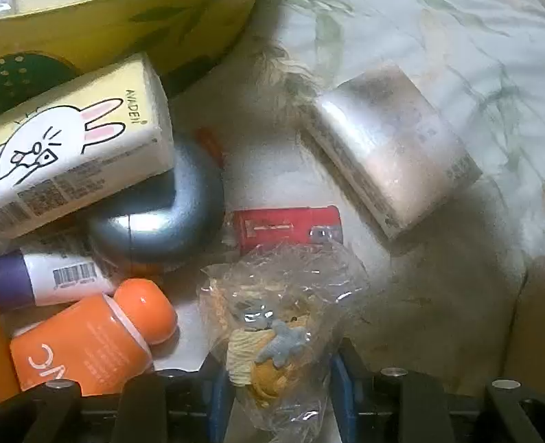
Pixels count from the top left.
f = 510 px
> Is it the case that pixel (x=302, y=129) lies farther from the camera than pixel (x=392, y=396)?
Yes.
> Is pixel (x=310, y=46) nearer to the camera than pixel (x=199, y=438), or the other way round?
Pixel (x=199, y=438).
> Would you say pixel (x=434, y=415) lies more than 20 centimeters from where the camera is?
No.
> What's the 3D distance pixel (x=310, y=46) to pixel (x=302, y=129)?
5.3 centimeters.
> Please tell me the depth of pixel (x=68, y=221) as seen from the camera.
18.8 centimeters.
